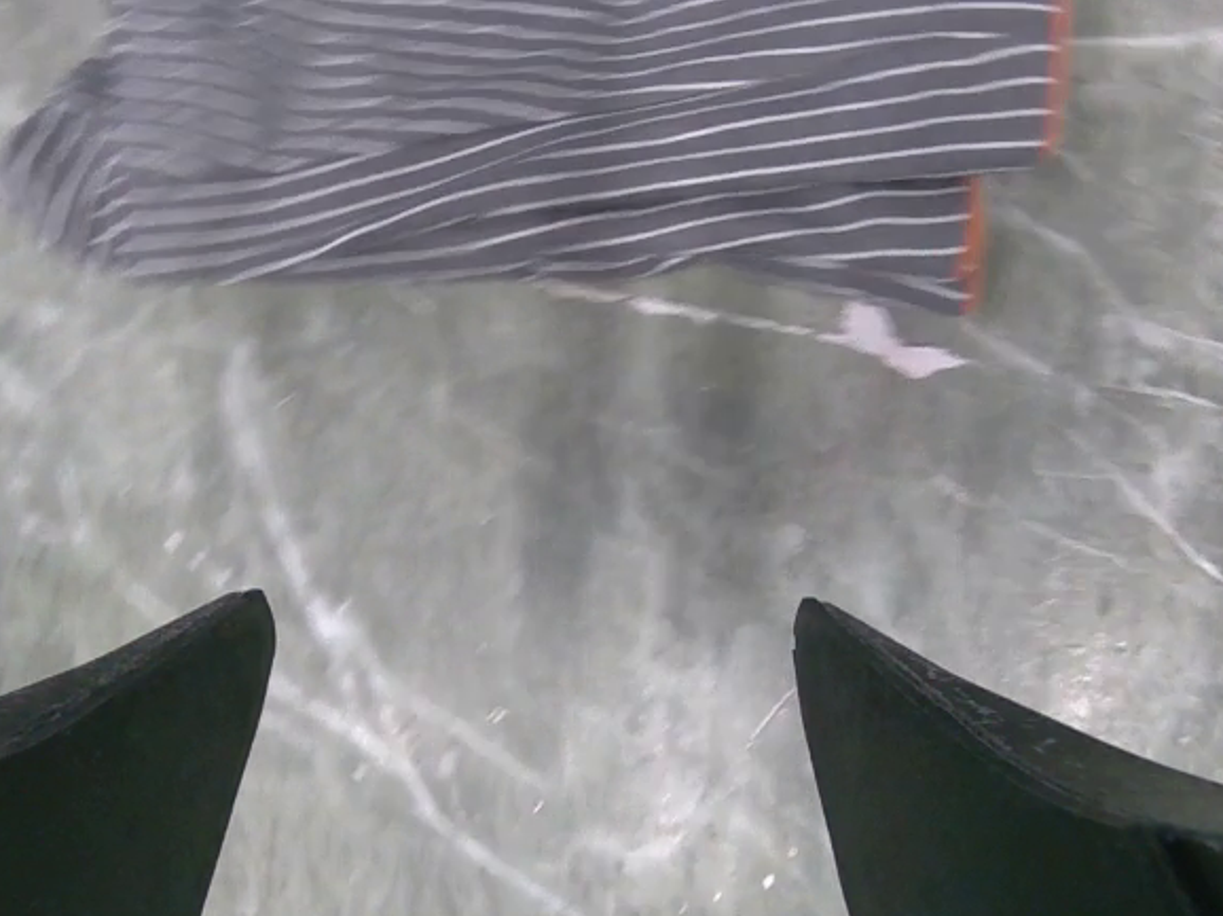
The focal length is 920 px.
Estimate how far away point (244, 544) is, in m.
0.288
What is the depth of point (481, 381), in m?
0.265
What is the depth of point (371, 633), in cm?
27.9
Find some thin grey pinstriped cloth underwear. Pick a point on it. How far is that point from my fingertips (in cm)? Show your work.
Where the fingertips would meet: at (529, 619), depth ≈ 14.9 cm
Thin grey pinstriped cloth underwear: at (597, 140), depth ≈ 22.1 cm
Ahead = object depth - fingertip depth = 22.1 - 14.9 = 7.2 cm
Right of the fingertips ≈ 1.4 cm
Down from the fingertips ≈ -10.7 cm
Straight-line distance = √(ahead² + right² + down²) = √(7.2² + 1.4² + (-10.7)²) = 13.0 cm
